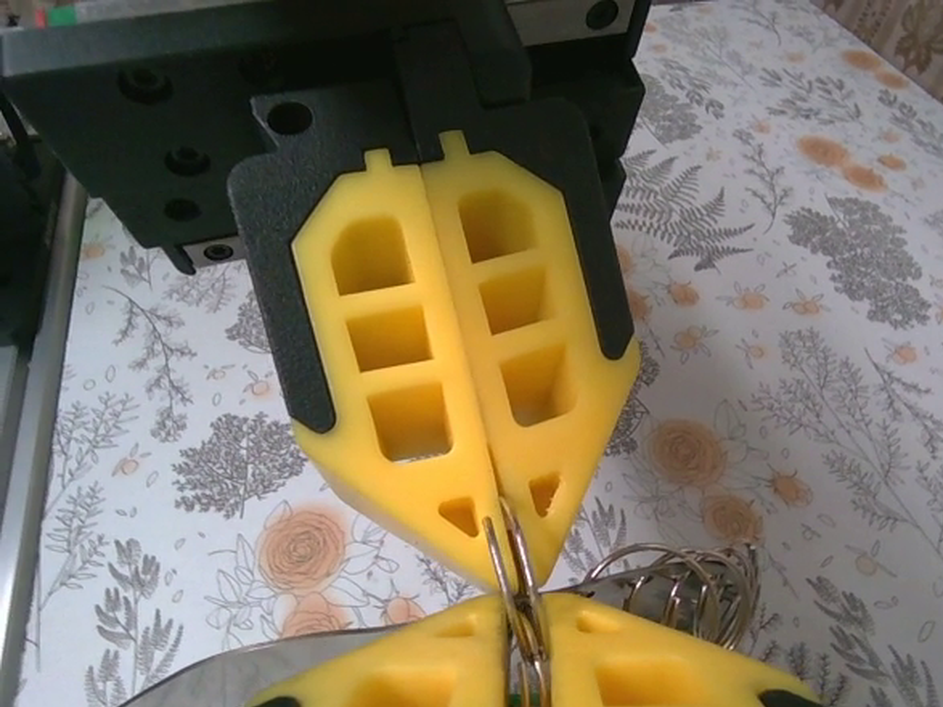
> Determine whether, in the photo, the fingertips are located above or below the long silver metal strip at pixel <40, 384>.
below
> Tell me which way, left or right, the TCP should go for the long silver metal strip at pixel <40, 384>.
left
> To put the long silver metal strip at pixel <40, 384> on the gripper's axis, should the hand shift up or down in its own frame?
down
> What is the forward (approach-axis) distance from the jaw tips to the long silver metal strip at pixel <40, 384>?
around 23.5 cm
